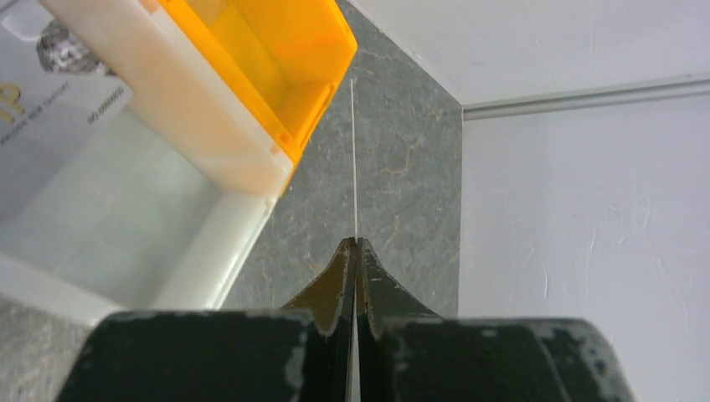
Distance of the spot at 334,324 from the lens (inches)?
2.7

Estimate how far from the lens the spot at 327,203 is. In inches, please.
15.0

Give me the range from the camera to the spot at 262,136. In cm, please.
20.1

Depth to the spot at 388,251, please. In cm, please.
49.4

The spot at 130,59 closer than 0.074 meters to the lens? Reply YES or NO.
NO.

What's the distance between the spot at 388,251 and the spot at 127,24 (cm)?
39.3

